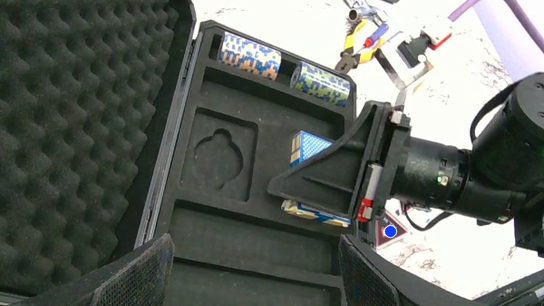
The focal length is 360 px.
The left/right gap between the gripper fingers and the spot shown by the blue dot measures 6.4 inches right.
